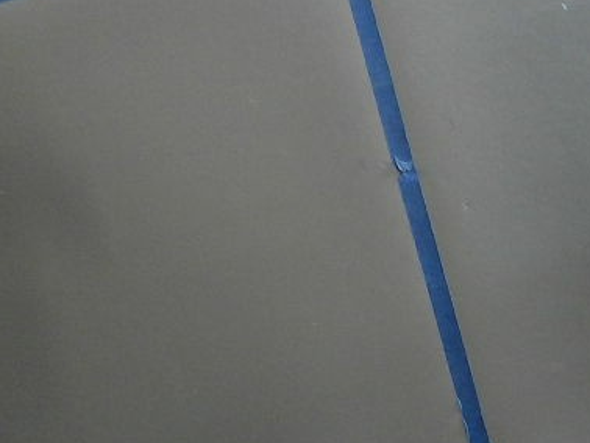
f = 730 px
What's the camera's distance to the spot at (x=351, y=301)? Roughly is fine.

35cm, roughly.

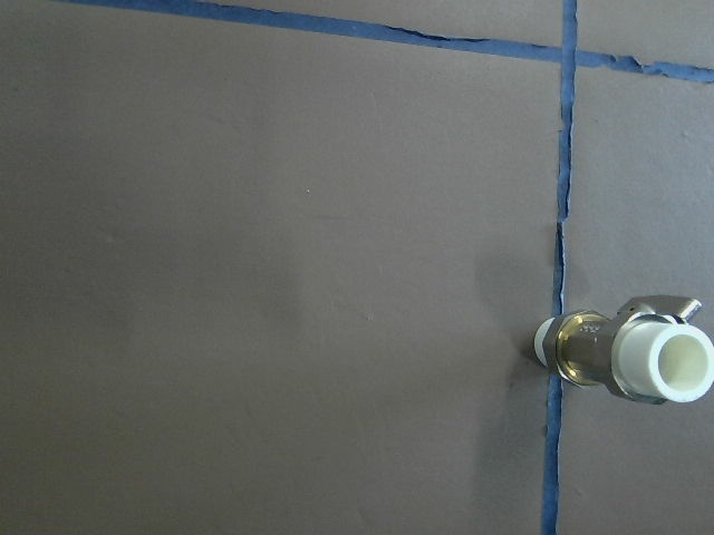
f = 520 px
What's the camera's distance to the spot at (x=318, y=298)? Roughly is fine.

30cm, roughly.

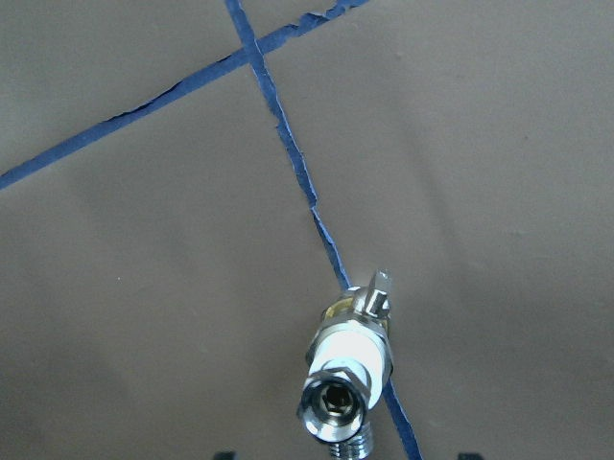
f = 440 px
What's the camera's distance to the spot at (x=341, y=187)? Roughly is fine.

28cm, roughly.

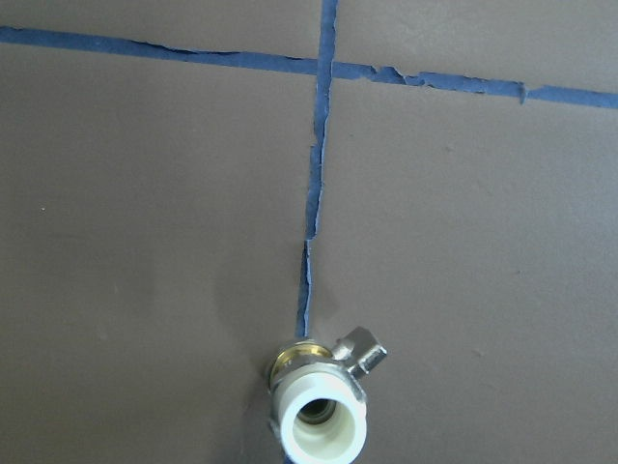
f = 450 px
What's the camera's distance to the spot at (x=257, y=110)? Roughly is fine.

27cm, roughly.

